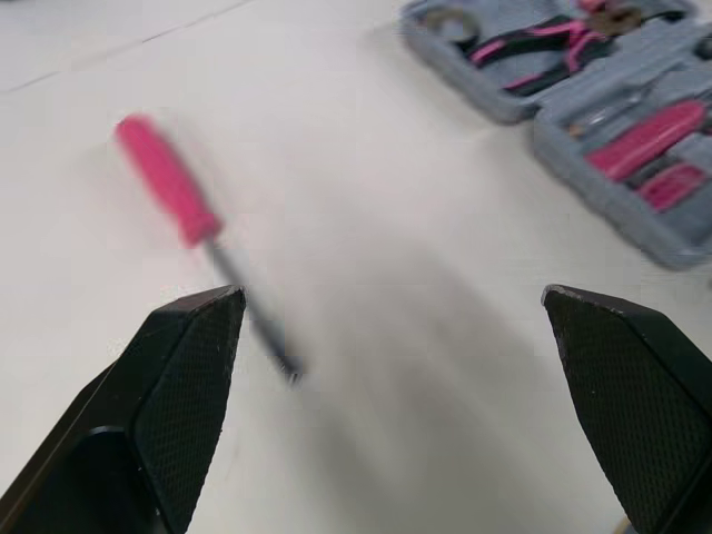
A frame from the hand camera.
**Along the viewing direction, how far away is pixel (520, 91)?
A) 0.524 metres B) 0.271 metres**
B) 0.271 metres

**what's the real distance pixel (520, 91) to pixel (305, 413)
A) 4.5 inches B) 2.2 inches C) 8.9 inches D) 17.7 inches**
C) 8.9 inches

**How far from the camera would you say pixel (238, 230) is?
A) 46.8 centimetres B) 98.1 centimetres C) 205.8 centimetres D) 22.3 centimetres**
D) 22.3 centimetres

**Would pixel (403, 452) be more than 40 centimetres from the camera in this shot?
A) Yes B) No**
B) No

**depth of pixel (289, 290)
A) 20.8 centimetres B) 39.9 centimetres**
A) 20.8 centimetres

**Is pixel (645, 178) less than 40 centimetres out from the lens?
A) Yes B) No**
A) Yes

